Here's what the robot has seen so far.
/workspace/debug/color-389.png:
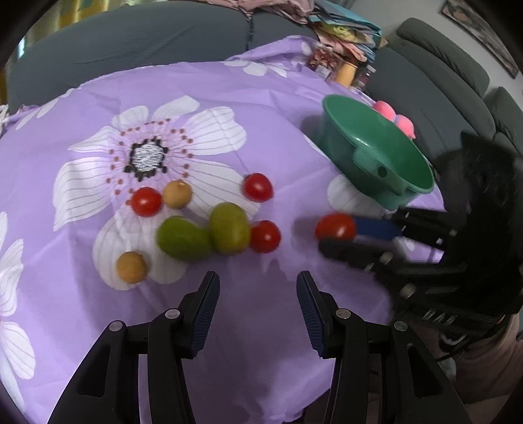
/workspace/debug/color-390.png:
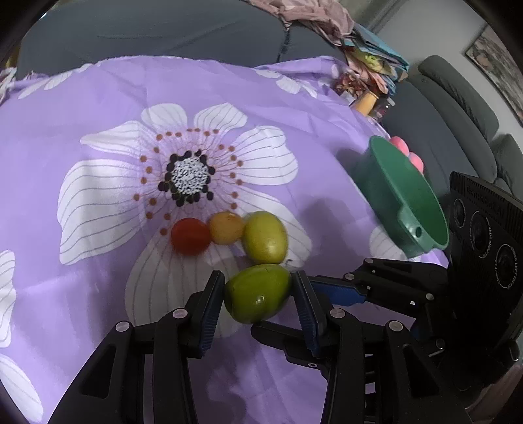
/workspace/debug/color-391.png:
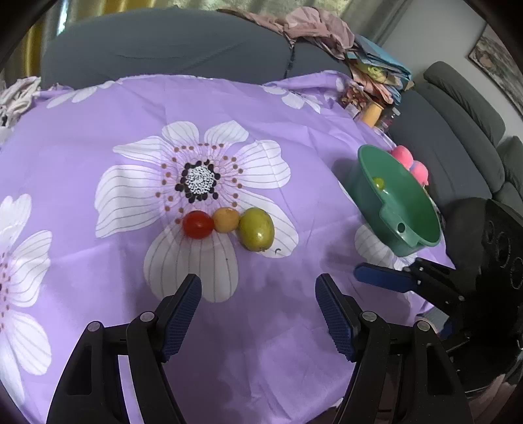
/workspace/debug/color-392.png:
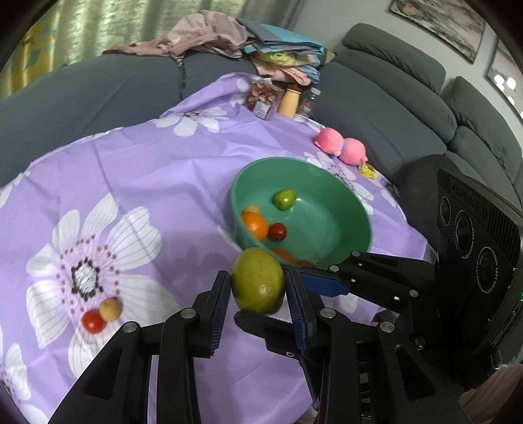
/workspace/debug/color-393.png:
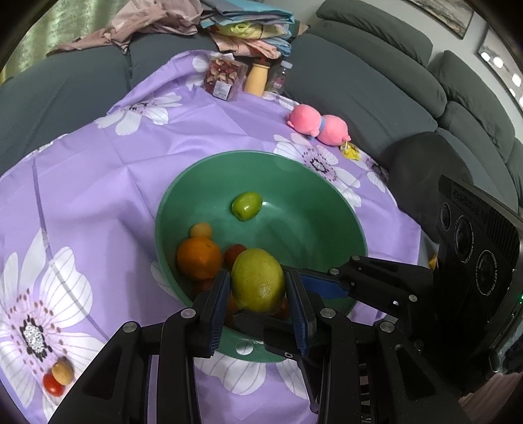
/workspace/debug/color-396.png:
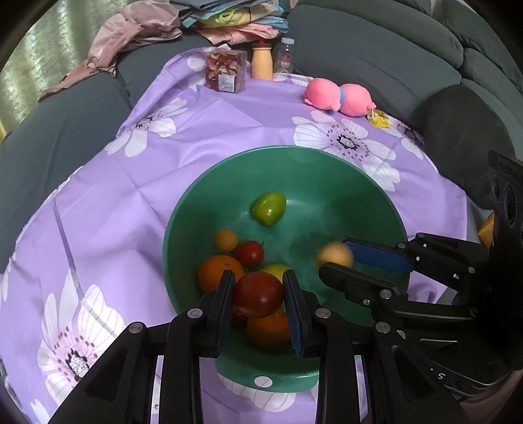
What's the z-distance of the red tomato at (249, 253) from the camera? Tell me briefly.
About 19.5 cm.
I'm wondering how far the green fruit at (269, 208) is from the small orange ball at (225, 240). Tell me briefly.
It's about 5.8 cm.
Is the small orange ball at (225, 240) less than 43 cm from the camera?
Yep.
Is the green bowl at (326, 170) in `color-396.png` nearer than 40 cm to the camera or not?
Yep.
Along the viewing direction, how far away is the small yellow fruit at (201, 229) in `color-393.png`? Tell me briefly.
Approximately 21.3 cm.
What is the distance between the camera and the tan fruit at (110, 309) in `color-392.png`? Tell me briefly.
I'd say 15.6 cm.
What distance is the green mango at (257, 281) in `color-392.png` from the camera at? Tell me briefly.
Looks like 10.9 cm.
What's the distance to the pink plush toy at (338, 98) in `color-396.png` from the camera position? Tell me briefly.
Looks like 37.9 cm.
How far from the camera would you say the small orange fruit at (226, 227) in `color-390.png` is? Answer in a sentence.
The camera is 14.3 cm from the small orange fruit at (226, 227) in `color-390.png`.
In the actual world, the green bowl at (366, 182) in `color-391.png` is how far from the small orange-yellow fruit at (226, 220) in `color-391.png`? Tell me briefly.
It's about 18.3 cm.
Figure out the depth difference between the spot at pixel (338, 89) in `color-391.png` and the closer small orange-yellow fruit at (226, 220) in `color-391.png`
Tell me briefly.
Roughly 36.9 cm.
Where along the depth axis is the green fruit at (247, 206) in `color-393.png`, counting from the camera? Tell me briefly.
24.3 cm, roughly.
